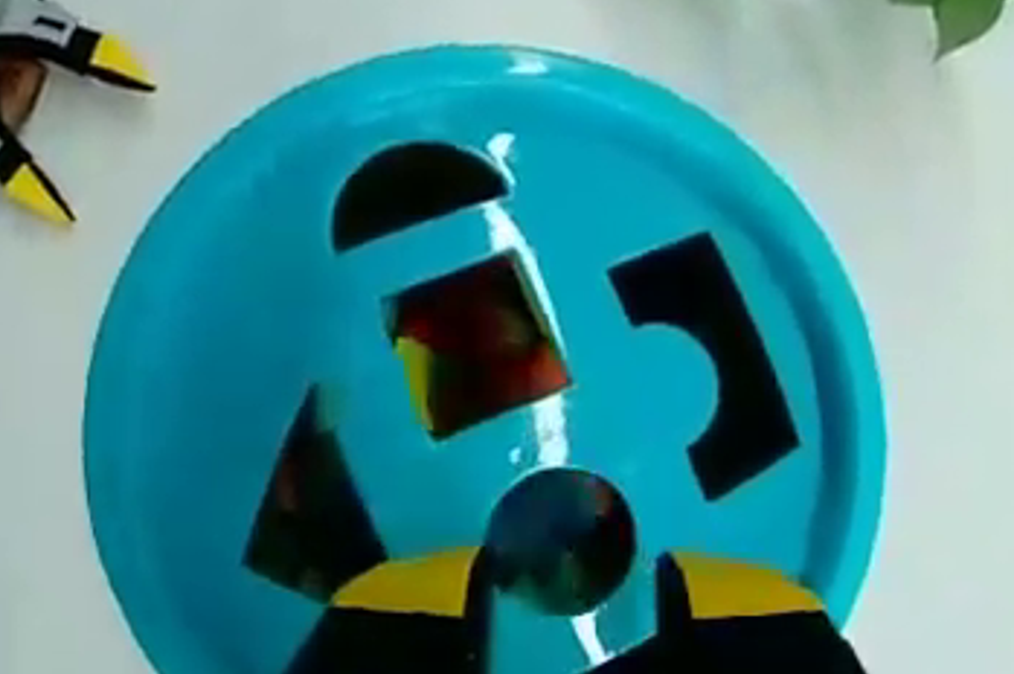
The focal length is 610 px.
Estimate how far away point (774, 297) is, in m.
0.157
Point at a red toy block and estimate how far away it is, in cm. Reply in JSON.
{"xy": [480, 350], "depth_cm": 13.5}
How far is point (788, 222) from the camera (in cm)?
15.6
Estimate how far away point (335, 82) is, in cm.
13.5
